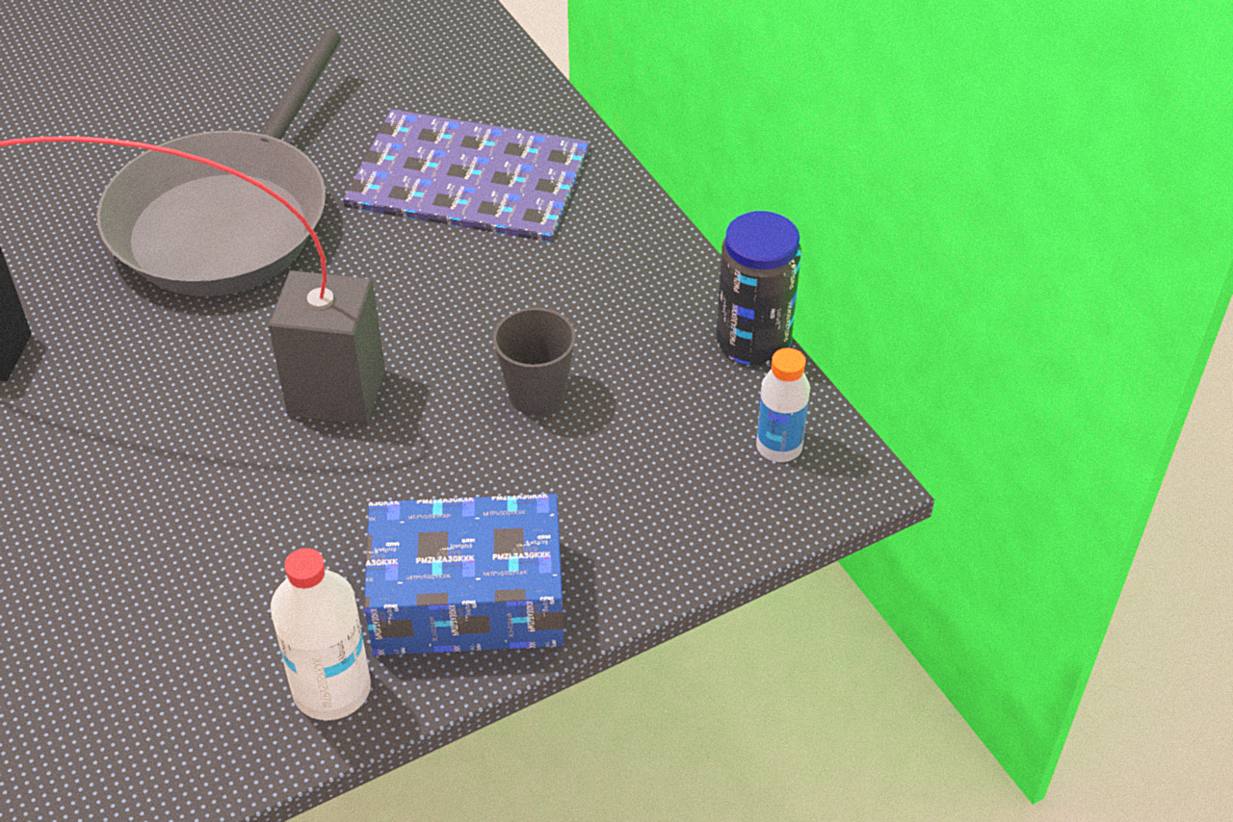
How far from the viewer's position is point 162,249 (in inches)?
73.08

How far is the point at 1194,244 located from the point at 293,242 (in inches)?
36.27

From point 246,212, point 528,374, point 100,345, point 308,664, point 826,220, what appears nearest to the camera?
point 308,664

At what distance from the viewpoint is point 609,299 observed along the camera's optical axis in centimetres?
181.3

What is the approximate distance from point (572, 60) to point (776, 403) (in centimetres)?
135.1

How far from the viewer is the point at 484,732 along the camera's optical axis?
2423 mm

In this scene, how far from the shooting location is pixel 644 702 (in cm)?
245.6

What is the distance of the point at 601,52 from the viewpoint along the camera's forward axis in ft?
8.856

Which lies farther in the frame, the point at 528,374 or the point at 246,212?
the point at 246,212

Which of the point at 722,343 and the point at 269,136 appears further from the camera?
the point at 269,136

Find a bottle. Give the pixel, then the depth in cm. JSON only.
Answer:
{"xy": [783, 407], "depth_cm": 160.8}

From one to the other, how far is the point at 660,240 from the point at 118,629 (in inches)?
27.73

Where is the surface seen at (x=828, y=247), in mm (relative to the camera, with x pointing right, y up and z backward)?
(279, 214, -2276)

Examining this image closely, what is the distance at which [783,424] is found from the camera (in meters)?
1.625

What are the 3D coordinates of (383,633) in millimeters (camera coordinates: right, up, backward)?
(-200, -192, -1494)

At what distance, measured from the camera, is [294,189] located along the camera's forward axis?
1.911m

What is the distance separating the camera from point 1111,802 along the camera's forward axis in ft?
7.716

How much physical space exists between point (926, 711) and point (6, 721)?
54.03 inches

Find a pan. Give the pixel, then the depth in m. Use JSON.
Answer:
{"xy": [214, 209], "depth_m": 1.899}
